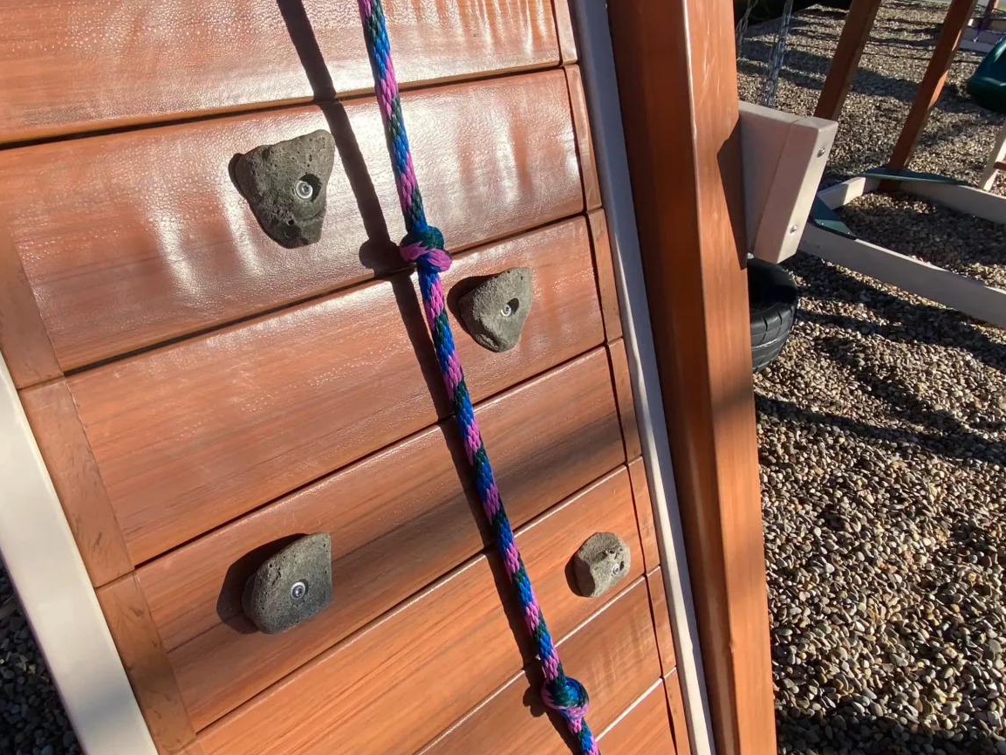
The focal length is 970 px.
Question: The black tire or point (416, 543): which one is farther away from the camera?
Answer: black tire

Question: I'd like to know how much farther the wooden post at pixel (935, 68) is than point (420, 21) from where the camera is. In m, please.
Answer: 3.36

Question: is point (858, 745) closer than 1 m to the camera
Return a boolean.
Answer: false

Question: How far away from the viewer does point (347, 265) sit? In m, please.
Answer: 1.13

